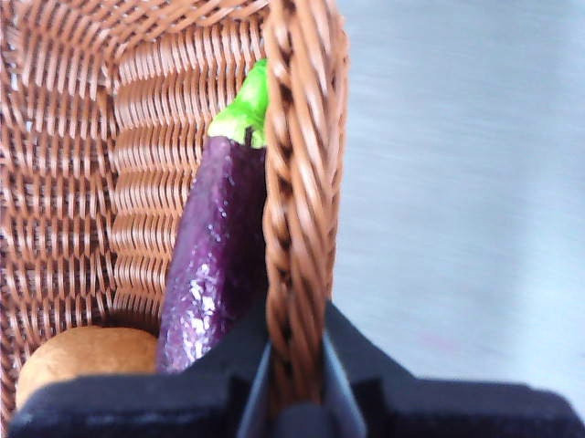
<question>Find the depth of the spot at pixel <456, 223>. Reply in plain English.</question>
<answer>The spot at pixel <456, 223> is at a depth of 28.5 centimetres.</answer>
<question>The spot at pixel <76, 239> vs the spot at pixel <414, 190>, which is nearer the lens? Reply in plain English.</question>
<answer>Between the spot at pixel <414, 190> and the spot at pixel <76, 239>, the nearer to the camera turns out to be the spot at pixel <76, 239>.</answer>
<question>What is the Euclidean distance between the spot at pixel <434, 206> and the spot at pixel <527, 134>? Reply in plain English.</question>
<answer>The spot at pixel <434, 206> and the spot at pixel <527, 134> are 7.6 centimetres apart.</answer>
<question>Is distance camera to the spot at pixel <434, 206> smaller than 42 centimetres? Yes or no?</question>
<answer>yes</answer>
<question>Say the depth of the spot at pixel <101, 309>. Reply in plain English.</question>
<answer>The camera sees the spot at pixel <101, 309> at a depth of 22.8 centimetres.</answer>
